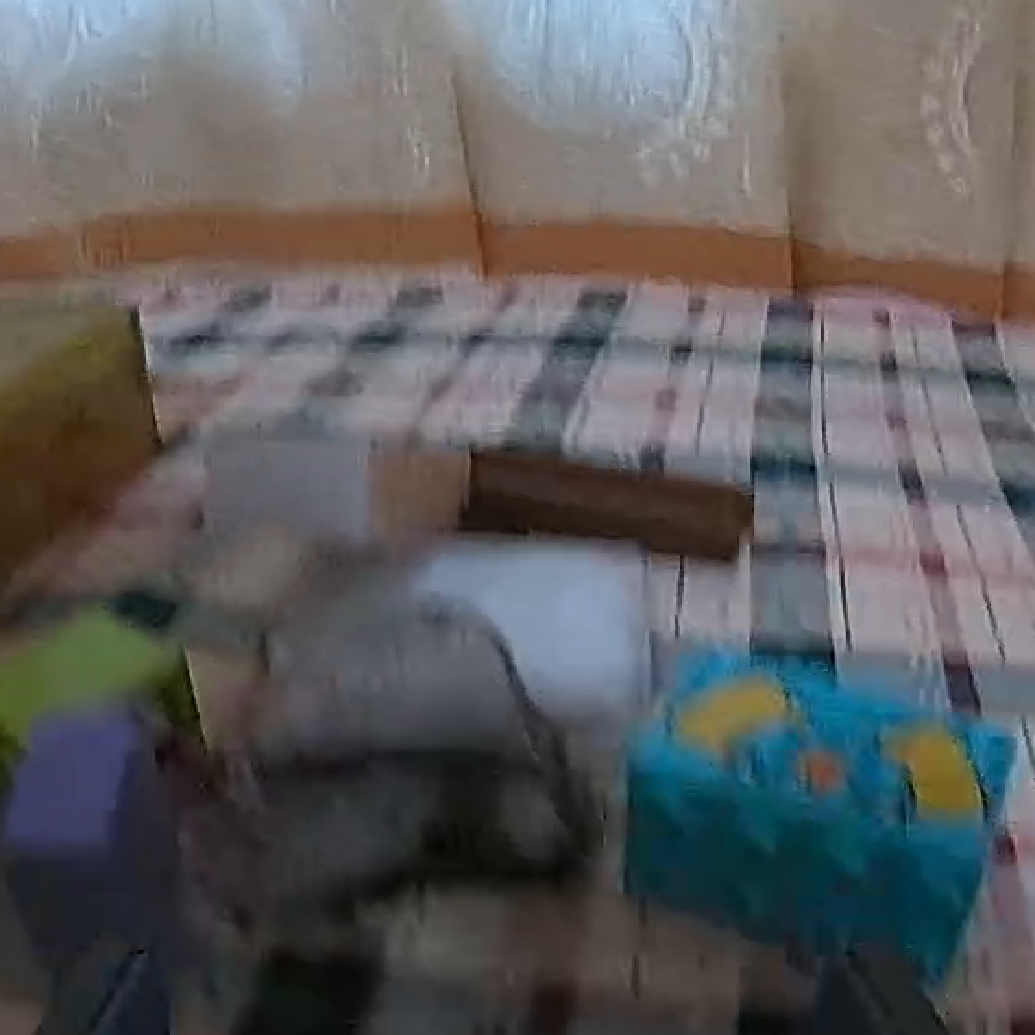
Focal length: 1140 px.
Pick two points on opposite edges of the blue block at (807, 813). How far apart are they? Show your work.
Actual size: about 5.1 cm
Edge pixels: (769, 944), (849, 675)
Apparent size = sqrt((849 - 769)^2 + (944 - 675)^2) = 281 px
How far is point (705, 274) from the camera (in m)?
0.50
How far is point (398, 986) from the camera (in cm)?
19.0
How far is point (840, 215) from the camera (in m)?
0.47
